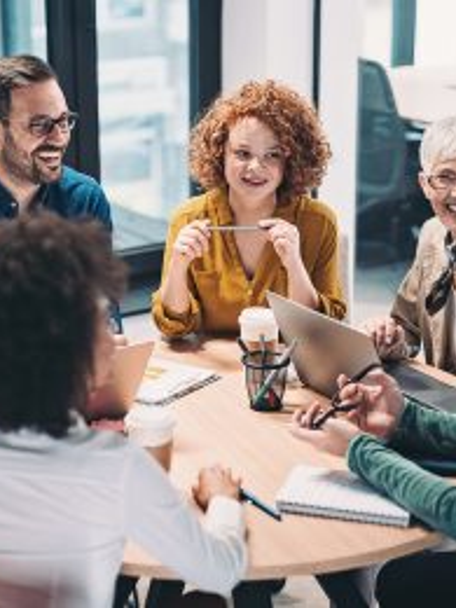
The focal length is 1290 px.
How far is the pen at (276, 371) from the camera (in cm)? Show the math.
Edge pixels: (296, 342), (252, 407)
Actual span parallel to the image plane ≈ 15.2 cm
Span in the image = √((296 - 252)² + (407 - 342)²) = 78 px
Distance from the camera = focal length · actual span / span in the image = 1290 · 15.2 / 78 = 251.4 cm
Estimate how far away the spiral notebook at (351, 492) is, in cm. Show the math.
Edge pixels: (276, 496), (409, 513)
Actual span parallel to the image plane ≈ 21.8 cm
Span in the image = √((409 - 276)² + (513 - 496)²) = 134 px
Distance from the camera = focal length · actual span / span in the image = 1290 · 21.8 / 134 = 209.9 cm
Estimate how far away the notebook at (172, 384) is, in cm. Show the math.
Edge pixels: (148, 364), (219, 379)
Actual span parallel to the image plane ≈ 15.1 cm
Span in the image = √((219 - 148)² + (379 - 364)²) = 73 px
Distance from the camera = focal length · actual span / span in the image = 1290 · 15.1 / 73 = 266.8 cm
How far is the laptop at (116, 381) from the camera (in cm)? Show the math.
Edge pixels: (142, 341), (100, 419)
Actual span parallel to the image plane ≈ 16.3 cm
Span in the image = √((142 - 100)² + (419 - 341)²) = 89 px
Distance from the camera = focal length · actual span / span in the image = 1290 · 16.3 / 89 = 236.3 cm
